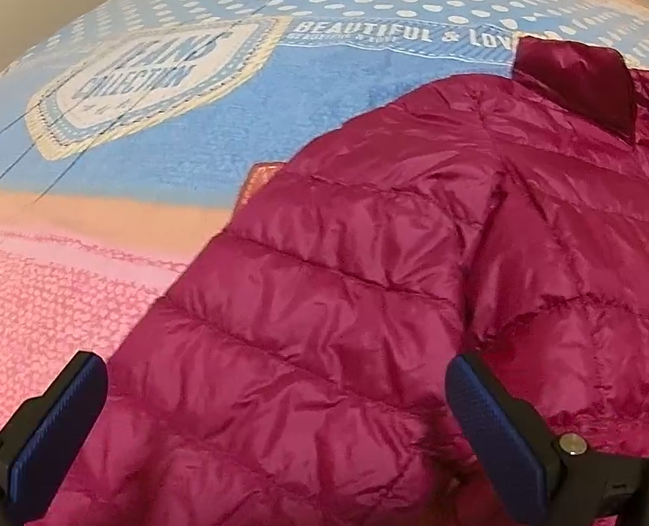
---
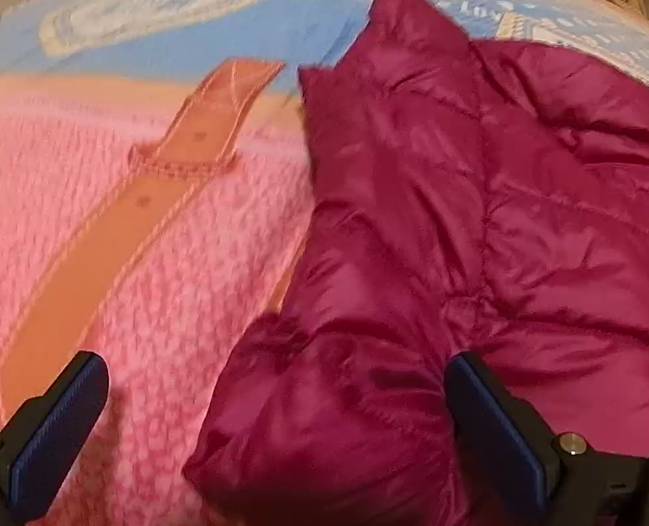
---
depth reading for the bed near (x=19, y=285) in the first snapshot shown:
20.8 centimeters
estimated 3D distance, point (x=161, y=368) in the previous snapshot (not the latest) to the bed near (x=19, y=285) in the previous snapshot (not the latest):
13.9 centimeters
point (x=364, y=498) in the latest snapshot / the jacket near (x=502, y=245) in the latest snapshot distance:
9.3 centimeters
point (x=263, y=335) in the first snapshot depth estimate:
16.3 centimeters
